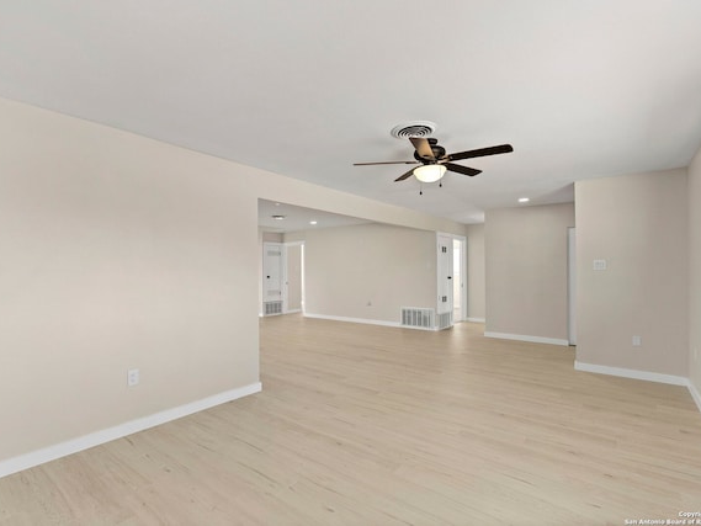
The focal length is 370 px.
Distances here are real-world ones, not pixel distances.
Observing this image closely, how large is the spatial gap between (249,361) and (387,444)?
175 cm

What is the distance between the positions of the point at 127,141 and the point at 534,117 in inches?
123

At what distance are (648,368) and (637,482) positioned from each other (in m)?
2.78

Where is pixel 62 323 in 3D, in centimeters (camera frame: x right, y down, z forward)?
(-206, 43, 254)

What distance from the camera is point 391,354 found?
5674 mm

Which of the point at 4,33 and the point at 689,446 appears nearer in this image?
the point at 4,33

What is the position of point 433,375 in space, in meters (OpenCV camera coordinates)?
(1.02, 1.39, 4.60)

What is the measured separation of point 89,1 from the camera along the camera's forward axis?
1.46m

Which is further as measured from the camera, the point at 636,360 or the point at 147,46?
the point at 636,360

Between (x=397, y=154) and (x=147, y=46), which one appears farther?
(x=397, y=154)

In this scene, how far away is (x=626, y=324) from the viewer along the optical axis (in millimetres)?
4603

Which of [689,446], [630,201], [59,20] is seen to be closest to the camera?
[59,20]

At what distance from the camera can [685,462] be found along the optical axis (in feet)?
8.44

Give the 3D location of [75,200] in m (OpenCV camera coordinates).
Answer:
(-2.01, -0.46, 2.61)

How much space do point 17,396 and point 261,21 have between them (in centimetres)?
274

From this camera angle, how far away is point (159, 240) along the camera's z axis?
3.10 metres

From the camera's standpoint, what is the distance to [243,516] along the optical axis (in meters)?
1.95

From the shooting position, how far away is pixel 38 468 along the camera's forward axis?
92.8 inches

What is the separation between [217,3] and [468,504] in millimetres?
2777

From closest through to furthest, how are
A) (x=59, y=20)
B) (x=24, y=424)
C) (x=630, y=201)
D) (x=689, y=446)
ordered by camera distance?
(x=59, y=20) → (x=24, y=424) → (x=689, y=446) → (x=630, y=201)

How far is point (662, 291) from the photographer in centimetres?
441

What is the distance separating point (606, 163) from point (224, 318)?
4.30 meters

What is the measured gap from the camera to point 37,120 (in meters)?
2.44
